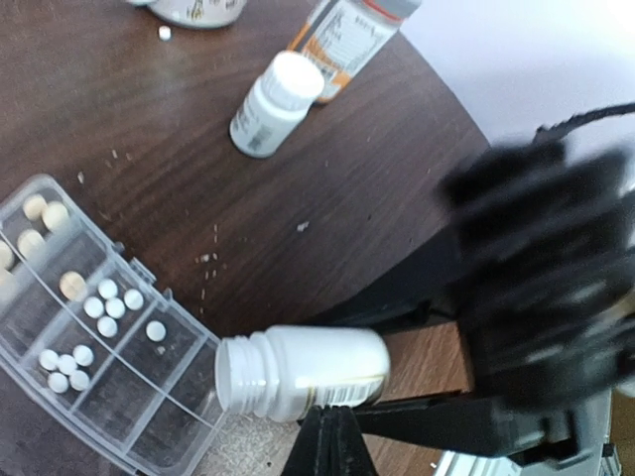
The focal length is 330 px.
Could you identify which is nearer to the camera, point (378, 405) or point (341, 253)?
point (378, 405)

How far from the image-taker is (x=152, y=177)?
151 millimetres

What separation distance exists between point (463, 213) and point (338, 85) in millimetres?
217

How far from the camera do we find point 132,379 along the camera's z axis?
117 millimetres

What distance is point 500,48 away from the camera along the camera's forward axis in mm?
378

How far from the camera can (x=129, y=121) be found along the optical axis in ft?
0.495

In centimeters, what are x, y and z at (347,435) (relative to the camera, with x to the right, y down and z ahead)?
(0.5, 4.7, 7.4)

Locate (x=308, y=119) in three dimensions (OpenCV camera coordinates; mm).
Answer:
(-13, -93, 228)

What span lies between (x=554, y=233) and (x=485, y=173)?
0.010m

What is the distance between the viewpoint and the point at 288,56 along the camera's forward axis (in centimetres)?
15.0

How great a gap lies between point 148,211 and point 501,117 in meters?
0.494

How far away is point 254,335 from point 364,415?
1.79 inches

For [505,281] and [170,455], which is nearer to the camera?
[505,281]

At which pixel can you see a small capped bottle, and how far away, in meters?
(273, 104), 0.156 meters

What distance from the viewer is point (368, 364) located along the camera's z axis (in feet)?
0.350

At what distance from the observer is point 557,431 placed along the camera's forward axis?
3.02 inches

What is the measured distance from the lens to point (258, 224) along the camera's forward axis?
0.178 metres

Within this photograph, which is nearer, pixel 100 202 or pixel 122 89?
pixel 100 202
